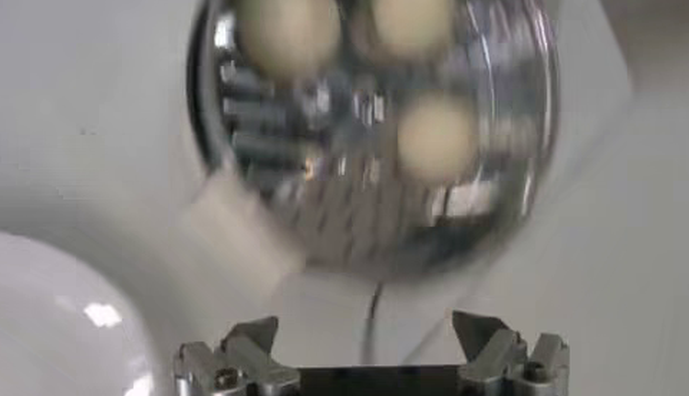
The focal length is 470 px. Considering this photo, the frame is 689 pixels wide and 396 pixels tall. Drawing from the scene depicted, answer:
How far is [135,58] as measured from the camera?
46.0 cm

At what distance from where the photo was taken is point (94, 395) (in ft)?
1.430

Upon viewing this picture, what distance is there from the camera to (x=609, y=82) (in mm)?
753

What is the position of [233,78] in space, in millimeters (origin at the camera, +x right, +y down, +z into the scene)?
(-82, -88, 356)

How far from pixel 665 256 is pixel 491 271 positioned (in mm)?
346

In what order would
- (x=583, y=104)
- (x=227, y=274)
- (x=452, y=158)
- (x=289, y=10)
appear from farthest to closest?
(x=583, y=104) > (x=227, y=274) > (x=452, y=158) > (x=289, y=10)

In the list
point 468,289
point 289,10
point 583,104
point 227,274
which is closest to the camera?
point 289,10

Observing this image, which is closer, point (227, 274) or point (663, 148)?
point (227, 274)

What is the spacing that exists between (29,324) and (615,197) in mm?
792

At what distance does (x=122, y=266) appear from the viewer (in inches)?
17.96

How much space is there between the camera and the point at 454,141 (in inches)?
15.86

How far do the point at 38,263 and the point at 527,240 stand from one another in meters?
0.594

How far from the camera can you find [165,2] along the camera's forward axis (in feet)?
1.542

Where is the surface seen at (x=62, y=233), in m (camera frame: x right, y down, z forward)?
(-0.258, 0.032, 0.435)

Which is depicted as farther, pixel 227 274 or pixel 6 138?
pixel 227 274

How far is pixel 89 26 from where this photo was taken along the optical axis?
44.3cm

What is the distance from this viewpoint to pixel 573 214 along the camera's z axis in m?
0.712

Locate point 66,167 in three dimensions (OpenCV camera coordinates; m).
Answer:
(-0.253, -0.028, 0.437)

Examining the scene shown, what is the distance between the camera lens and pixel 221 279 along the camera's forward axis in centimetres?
49.6

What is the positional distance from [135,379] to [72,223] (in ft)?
0.519

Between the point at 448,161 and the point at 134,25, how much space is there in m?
0.321

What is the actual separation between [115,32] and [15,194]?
0.172 metres

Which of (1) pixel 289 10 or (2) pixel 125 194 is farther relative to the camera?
(2) pixel 125 194
